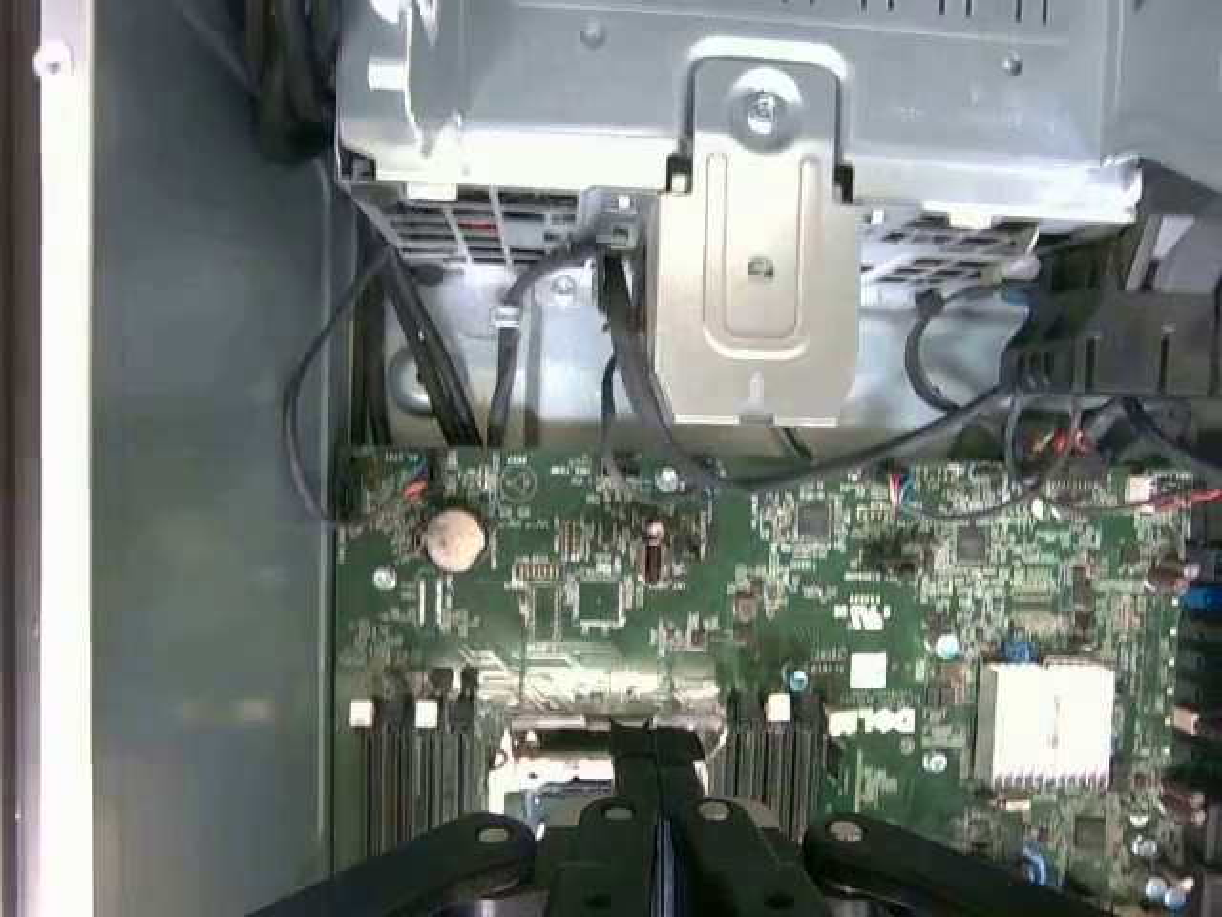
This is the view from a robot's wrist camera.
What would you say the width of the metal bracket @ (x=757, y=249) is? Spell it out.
Five centimetres.
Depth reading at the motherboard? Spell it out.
Twenty-seven centimetres.
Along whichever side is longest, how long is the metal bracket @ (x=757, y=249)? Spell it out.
Eight centimetres.
